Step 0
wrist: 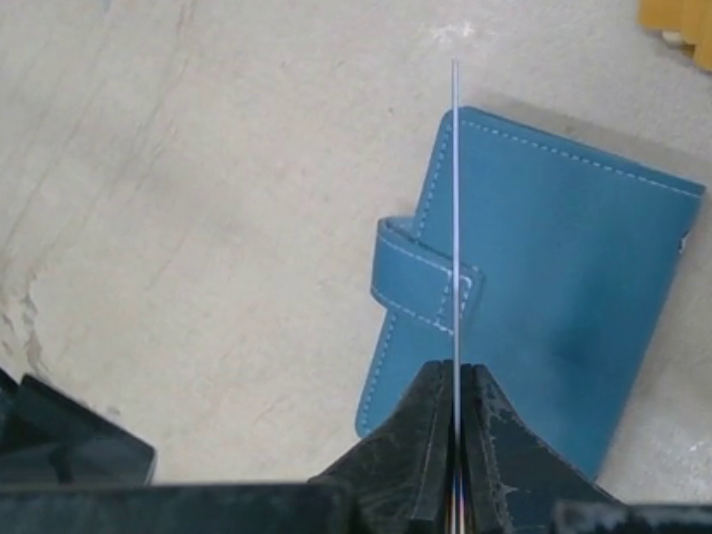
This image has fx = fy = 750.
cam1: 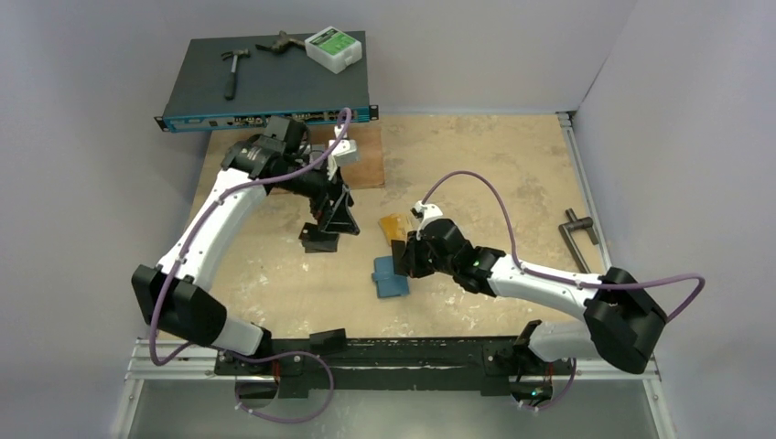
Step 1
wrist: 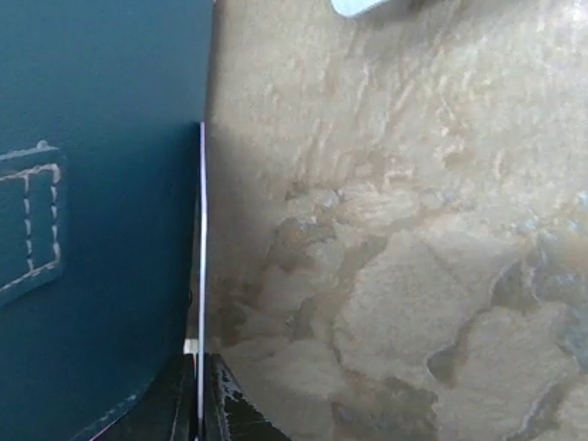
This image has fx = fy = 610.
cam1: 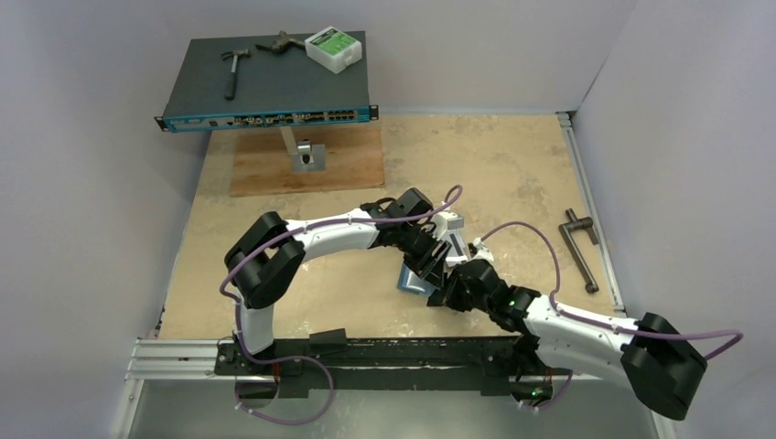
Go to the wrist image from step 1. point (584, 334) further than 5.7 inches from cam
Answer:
No.
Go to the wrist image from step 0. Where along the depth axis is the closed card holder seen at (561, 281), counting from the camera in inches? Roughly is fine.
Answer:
8 inches.
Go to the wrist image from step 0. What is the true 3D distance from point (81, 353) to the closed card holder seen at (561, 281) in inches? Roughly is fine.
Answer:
9 inches.
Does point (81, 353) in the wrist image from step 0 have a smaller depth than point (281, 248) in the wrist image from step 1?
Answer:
No.
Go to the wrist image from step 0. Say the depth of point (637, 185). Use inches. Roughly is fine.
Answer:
7 inches.
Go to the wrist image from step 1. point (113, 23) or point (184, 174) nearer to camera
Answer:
Point (113, 23).
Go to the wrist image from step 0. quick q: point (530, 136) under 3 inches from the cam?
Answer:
No.
